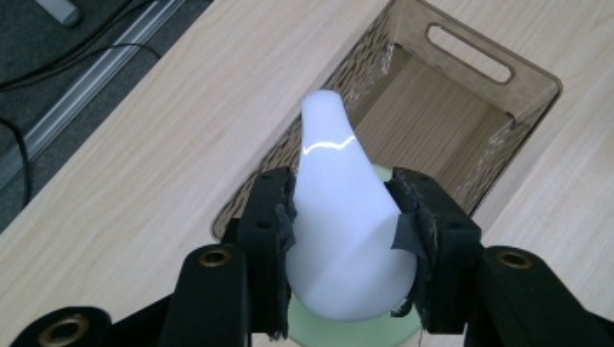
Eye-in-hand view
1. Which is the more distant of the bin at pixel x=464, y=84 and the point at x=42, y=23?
The point at x=42, y=23
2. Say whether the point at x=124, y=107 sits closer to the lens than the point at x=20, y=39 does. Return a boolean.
True
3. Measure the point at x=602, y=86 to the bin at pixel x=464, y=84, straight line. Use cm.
About 13.2 centimetres
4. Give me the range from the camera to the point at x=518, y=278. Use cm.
About 6.4 centimetres
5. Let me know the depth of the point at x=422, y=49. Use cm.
About 37.2 centimetres
